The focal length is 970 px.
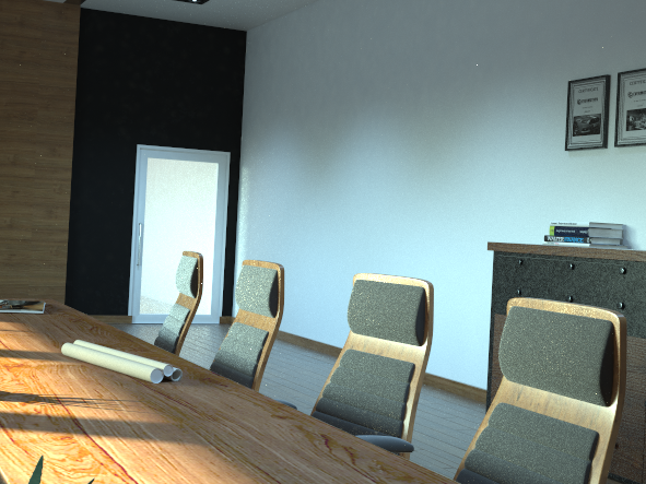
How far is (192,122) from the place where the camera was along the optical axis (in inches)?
468

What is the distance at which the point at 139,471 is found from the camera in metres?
1.79

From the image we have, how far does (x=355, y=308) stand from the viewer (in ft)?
10.7

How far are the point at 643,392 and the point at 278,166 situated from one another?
21.8 ft

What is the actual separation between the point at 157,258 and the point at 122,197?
0.87m

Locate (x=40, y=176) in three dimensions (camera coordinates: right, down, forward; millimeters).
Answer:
(-3232, -752, 10994)

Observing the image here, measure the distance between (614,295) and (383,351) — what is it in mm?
2521

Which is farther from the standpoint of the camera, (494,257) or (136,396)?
(494,257)

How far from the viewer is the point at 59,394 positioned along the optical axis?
251 centimetres

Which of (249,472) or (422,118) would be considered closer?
(249,472)

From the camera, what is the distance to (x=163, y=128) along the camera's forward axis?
1173 centimetres

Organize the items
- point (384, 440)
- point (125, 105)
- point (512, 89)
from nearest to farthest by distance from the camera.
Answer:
point (384, 440) < point (512, 89) < point (125, 105)

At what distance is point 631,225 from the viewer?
244 inches

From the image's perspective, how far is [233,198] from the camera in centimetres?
1217

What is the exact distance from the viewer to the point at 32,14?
1088 cm

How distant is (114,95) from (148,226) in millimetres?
1625

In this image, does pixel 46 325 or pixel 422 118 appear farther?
pixel 422 118

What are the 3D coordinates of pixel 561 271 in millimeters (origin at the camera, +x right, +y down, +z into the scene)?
(1380, 170, 5660)

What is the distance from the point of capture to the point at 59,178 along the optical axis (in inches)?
437

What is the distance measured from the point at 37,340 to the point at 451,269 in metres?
4.86

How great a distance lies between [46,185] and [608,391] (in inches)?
384

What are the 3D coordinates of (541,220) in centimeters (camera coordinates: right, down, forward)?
(156, -16, 696)

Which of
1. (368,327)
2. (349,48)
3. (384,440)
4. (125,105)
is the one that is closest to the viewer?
(384,440)
